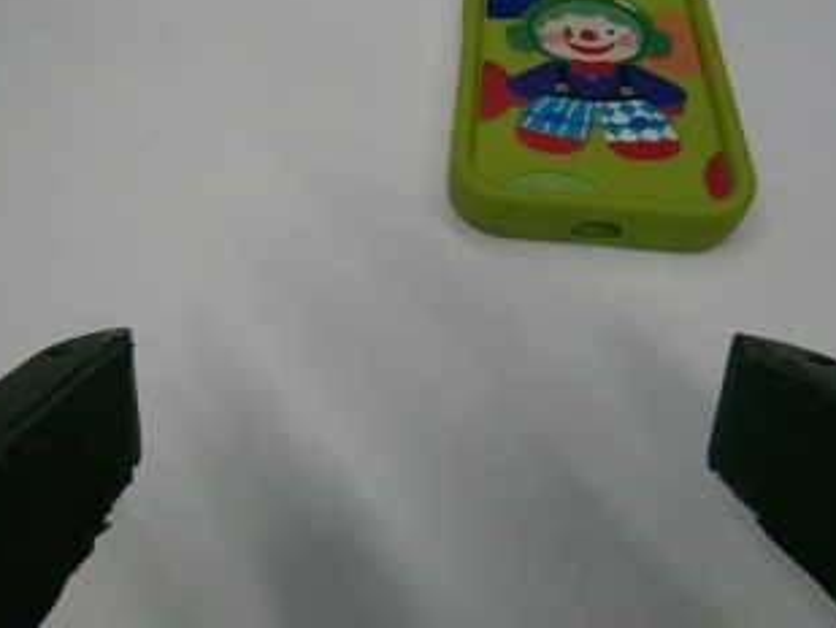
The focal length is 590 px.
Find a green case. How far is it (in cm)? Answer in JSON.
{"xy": [601, 161], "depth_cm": 15.2}
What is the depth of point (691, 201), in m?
0.143
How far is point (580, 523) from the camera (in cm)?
11.6
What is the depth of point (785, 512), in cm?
7.6
